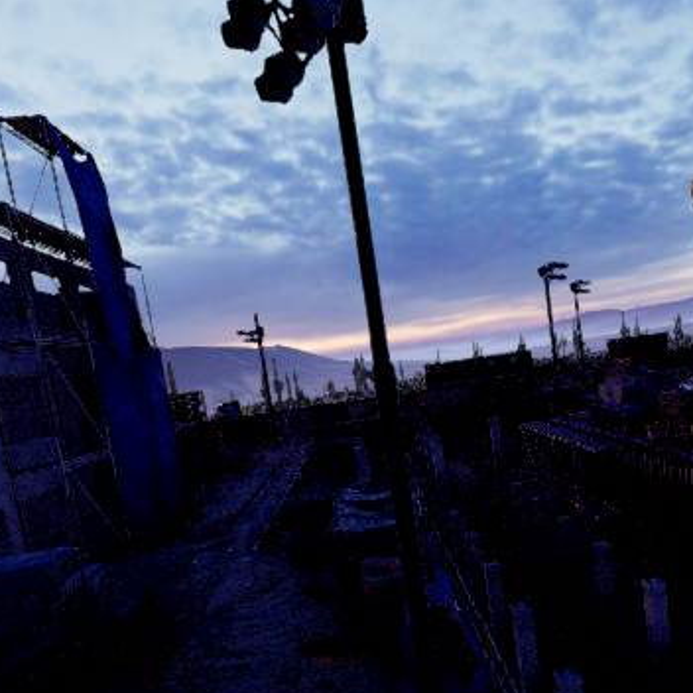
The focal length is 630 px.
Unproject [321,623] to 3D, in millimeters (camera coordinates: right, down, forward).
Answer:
(-543, 6537, 14330)

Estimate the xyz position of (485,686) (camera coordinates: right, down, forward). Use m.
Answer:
(2.40, 5.95, 10.05)

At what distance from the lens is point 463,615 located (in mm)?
13384

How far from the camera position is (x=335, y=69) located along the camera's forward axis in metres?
10.1

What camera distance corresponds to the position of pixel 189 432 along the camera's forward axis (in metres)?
42.3

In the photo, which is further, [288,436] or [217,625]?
[288,436]

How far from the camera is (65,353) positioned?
89.0 feet

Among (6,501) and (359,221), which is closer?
(359,221)

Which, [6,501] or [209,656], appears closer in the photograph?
[209,656]

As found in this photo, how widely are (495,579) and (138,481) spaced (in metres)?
15.3

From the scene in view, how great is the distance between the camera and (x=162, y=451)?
30833mm

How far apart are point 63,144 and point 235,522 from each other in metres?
15.8

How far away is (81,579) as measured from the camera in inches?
591

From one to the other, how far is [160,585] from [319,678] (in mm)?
9826

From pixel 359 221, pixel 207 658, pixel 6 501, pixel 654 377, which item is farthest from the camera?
pixel 654 377

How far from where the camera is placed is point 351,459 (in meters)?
69.6

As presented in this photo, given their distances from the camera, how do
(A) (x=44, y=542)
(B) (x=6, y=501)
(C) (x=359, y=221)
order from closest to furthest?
(C) (x=359, y=221)
(B) (x=6, y=501)
(A) (x=44, y=542)

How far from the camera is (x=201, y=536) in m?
22.0

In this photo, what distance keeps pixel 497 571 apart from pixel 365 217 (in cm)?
1984

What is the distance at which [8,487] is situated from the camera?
2142 cm

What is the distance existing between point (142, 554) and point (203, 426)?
22.5 metres

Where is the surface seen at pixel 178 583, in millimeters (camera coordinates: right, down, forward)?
(-5001, 7362, 19581)

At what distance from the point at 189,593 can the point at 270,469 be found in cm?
2408
